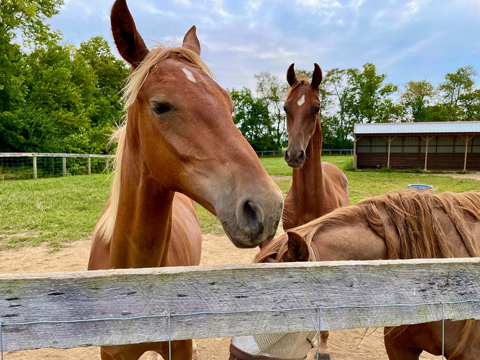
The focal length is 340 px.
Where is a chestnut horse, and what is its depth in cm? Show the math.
Location: (306, 159)
Endpoints: (292, 65), (325, 356)
Apparent size = sqrt((325 - 292)^2 + (356 - 65)^2) = 293 px
True size ≈ 190.0 cm
Depth = focal length * true size / apparent size = 340 * 190.0 / 293 = 220.5 cm
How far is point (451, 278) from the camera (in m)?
0.86
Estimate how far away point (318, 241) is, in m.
1.06
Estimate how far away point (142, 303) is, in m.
0.76
